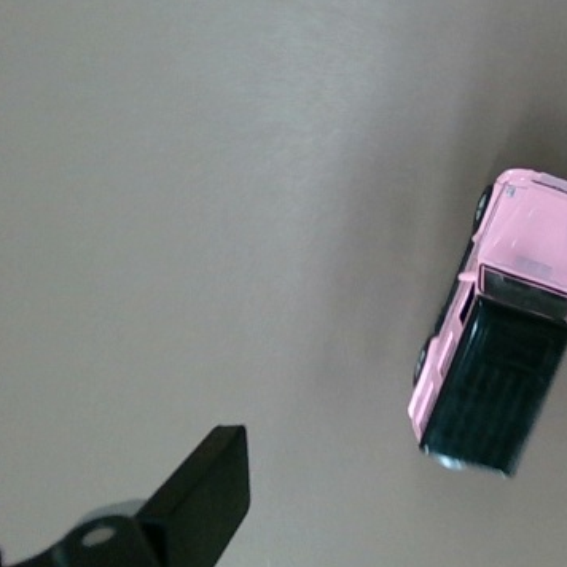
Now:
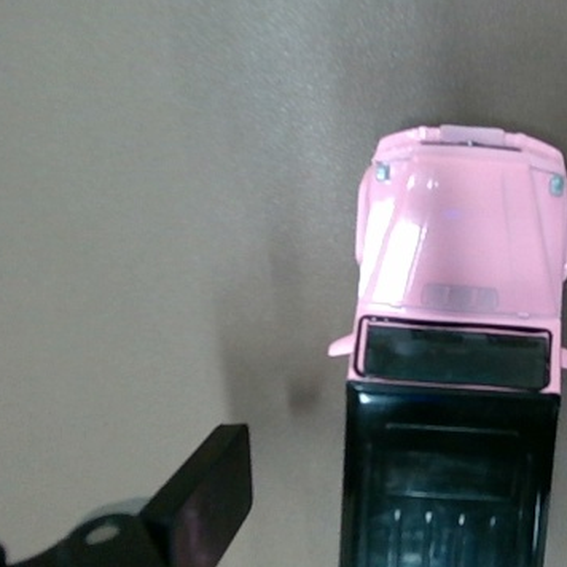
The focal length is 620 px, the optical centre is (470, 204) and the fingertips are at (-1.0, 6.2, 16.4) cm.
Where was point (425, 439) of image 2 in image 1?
[503, 332]
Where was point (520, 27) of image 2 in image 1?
out of view
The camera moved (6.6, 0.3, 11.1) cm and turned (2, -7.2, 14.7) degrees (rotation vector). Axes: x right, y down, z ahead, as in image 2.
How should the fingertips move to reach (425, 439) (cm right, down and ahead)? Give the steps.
Match in image 1: (503, 332)
Lens distortion: small
With the camera's turn undone = (503, 332) rotated by (-2, 7.2, -14.7) degrees = (617, 334)
Parallax in x = 617 - 425 = 192 px
Pixels from centre = 617 - 470 = 147 px
Depth = (focal length * move right - pixels from centre * move ahead) / parallax = (620 * 6.6 - 147 * 11.1) / 192 = (4092 - 1631.7) / 192 = 2460.3 / 192 = 12.8 cm
Right of the camera = (x - centre x) * depth / focal length = (425 - 470) * 12.8 / 620 = -0.9 cm
Down from the camera = (y - centre y) * depth / focal length = (439 - 204) * 12.8 / 620 = 4.9 cm
Offset = (right, down, depth) - fingertips = (-0.9, 4.9, 12.8) - (-1.0, 6.2, 16.4) = (0.1, -1.3, -3.6) cm
Is that point where the fingertips would close? maybe
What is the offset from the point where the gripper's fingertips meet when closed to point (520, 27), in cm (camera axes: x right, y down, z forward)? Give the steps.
Match in image 1: out of view, so can't triangulate
Depth ≈ 15.6 cm
Right of the camera = (x - centre x) * depth / focal length = (520 - 470) * 15.6 / 620 = 1.3 cm
Down from the camera = (y - centre y) * depth / focal length = (27 - 204) * 15.6 / 620 = -4.5 cm
Offset = (right, down, depth) - fingertips = (1.3, -4.5, 15.6) - (-1.0, 6.2, 16.4) = (2.3, -10.7, -0.8) cm
Is that point where the fingertips would close? no
